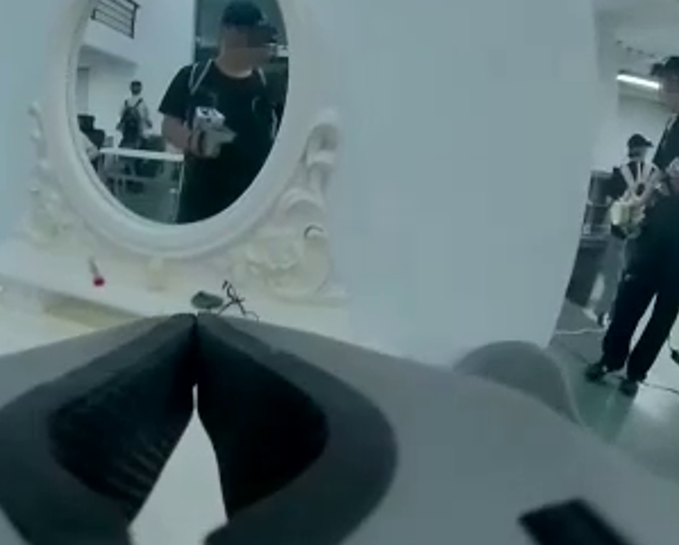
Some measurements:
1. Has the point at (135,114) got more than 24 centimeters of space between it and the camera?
yes
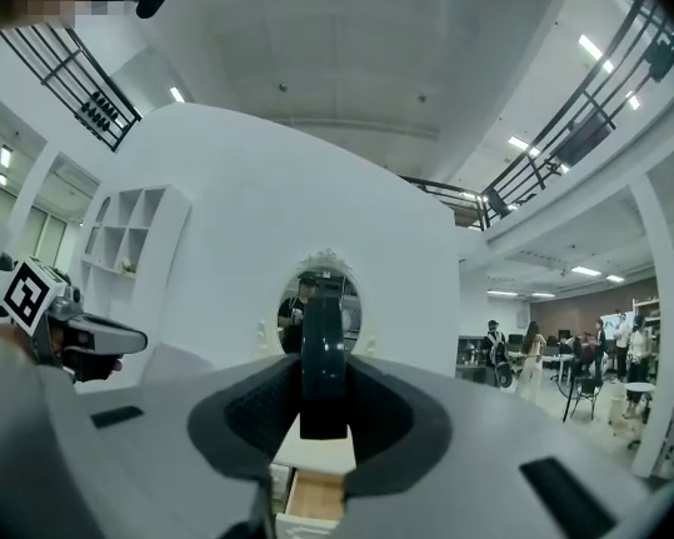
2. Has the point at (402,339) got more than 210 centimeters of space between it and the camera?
no
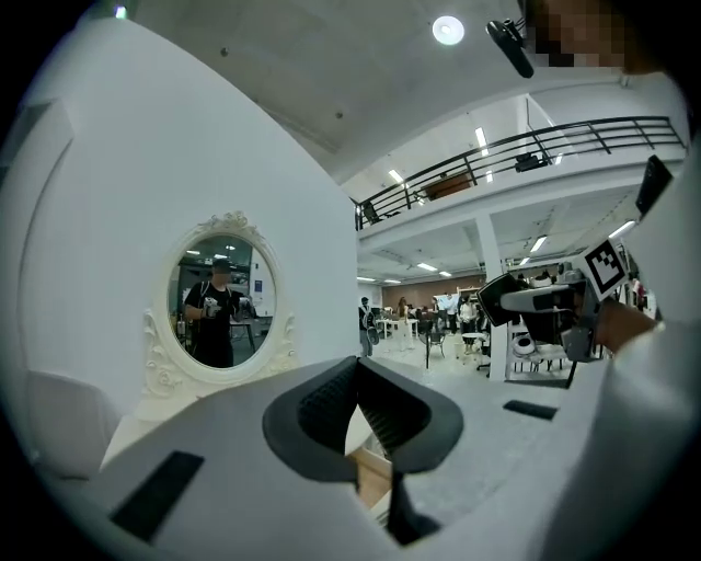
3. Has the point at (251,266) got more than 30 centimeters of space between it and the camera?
yes
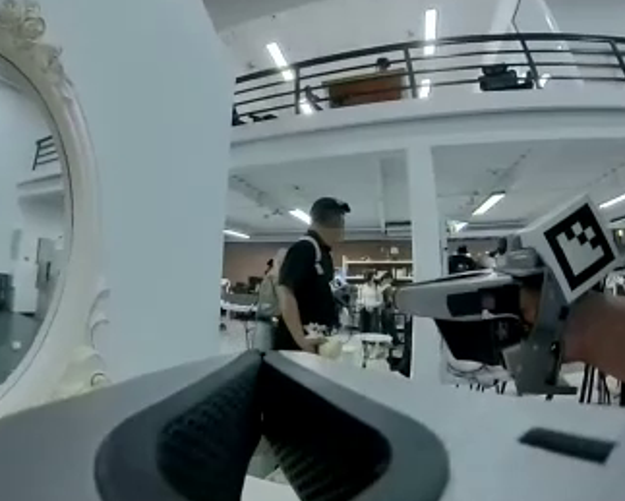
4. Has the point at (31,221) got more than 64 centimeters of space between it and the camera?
no
